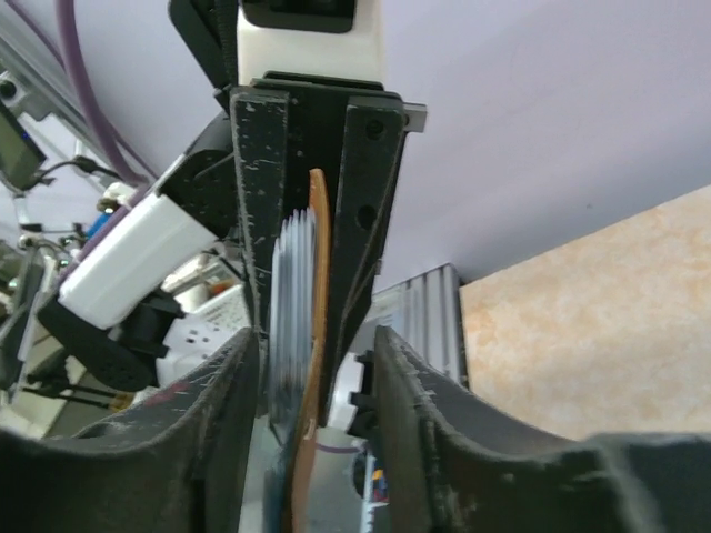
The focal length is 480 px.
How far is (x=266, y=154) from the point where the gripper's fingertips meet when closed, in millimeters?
75

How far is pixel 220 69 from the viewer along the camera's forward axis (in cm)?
26.1

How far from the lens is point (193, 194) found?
31.2cm

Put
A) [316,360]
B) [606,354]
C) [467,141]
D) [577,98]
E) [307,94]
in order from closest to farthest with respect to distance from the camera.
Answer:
[316,360] → [307,94] → [606,354] → [577,98] → [467,141]

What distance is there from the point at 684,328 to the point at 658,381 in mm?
64

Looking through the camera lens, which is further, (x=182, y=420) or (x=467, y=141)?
(x=467, y=141)

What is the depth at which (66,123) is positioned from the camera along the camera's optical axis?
64.0cm

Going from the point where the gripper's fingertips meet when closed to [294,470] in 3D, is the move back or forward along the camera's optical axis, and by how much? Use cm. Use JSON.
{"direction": "back", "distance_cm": 2.5}

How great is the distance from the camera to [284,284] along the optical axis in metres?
0.144

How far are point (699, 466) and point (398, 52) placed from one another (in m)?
0.588

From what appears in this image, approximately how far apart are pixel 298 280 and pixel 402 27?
0.488 m

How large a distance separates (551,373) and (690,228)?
8.97 inches

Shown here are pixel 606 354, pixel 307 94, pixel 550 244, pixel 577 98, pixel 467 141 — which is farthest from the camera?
pixel 550 244

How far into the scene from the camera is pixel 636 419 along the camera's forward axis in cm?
45.2

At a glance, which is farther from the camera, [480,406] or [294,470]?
[294,470]

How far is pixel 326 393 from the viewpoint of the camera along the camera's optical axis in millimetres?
180

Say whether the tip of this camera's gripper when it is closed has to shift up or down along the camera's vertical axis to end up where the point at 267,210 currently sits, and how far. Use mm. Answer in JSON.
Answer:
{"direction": "up", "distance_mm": 43}

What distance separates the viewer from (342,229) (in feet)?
0.616

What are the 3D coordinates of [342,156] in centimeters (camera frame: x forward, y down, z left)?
(18.3, -4.2, 0.5)

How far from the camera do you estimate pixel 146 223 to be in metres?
0.338

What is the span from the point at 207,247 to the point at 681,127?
56.4 cm

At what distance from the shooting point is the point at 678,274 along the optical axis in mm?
526

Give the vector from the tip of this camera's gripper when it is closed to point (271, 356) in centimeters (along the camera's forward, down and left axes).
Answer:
(-1.2, 0.4, 1.2)

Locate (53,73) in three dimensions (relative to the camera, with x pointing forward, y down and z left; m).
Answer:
(0.605, -0.253, 0.396)

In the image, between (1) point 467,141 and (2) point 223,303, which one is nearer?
(1) point 467,141

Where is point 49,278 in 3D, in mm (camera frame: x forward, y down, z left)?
(590, 15, 392)

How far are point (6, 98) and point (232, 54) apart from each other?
52.4 centimetres
